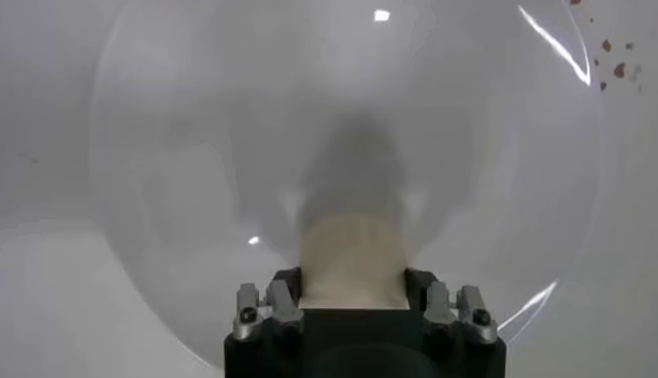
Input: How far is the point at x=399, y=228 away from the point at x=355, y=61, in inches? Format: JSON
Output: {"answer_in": 4.5}
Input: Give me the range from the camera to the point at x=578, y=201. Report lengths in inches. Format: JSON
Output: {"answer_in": 9.7}
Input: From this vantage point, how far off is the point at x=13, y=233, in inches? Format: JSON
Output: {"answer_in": 8.8}
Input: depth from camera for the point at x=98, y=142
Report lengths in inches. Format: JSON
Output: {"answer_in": 8.2}
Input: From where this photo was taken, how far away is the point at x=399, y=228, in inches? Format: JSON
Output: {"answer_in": 9.5}
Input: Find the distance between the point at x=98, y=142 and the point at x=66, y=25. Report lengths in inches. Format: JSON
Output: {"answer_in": 3.1}
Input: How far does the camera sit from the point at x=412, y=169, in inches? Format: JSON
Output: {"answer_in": 9.4}
